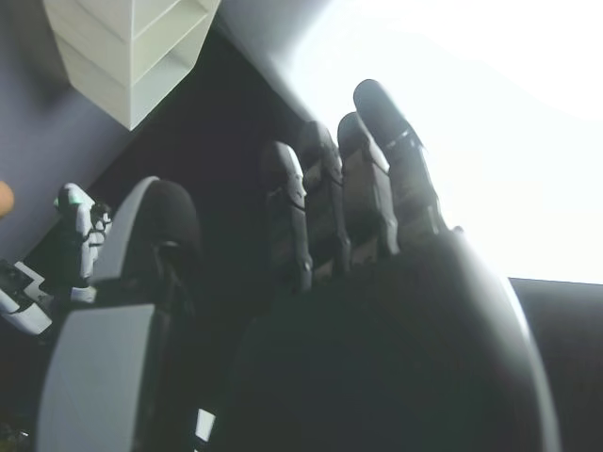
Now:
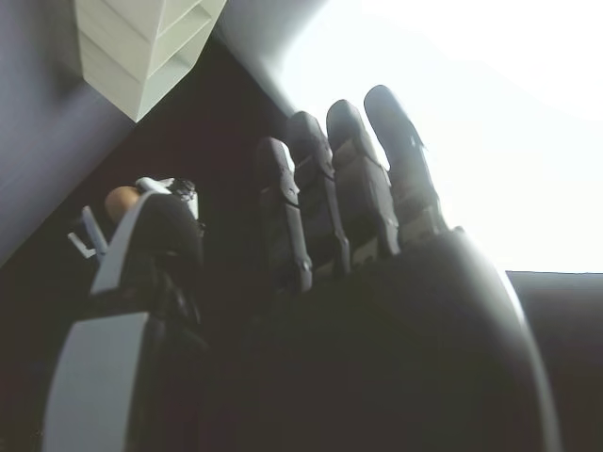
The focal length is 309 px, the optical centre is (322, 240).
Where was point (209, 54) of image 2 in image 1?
[217, 51]
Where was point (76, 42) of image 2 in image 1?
[55, 45]
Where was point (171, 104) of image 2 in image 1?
[178, 105]
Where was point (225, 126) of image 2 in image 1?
[234, 127]
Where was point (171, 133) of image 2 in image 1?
[179, 135]
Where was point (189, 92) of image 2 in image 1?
[197, 92]
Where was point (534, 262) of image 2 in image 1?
[567, 275]
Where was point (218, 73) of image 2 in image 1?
[226, 72]
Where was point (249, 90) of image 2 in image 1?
[258, 89]
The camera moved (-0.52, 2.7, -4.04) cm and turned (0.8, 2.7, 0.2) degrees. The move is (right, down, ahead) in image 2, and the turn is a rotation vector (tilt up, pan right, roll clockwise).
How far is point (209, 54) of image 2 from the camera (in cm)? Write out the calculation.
In image 1: (217, 51)
Lens distortion: small
Without the rotation = (217, 51) rotated by (-0.8, -2.7, -0.2) degrees = (201, 54)
Shift in x = 201 - 209 = -8 px, too small to triangulate
Estimated depth ≈ 75.7 cm
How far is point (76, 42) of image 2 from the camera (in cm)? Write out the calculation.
In image 1: (55, 45)
Lens distortion: too large to triangulate
Estimated depth ≈ 28.7 cm
